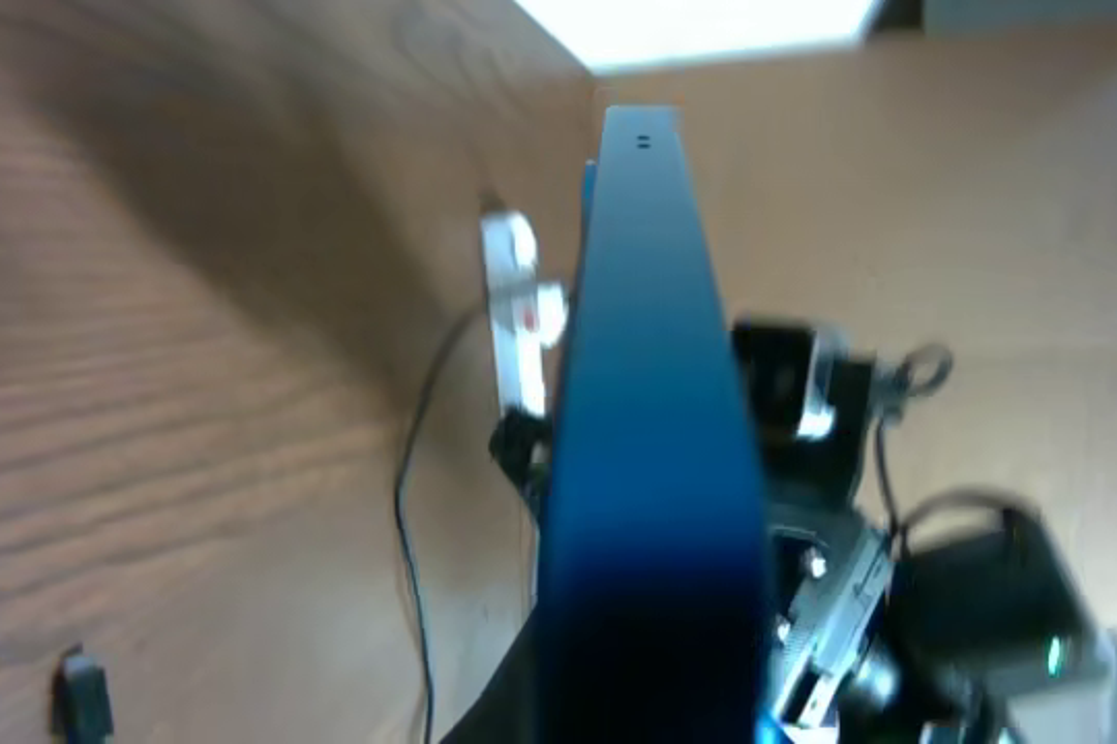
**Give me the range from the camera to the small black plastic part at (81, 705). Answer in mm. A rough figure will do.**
222

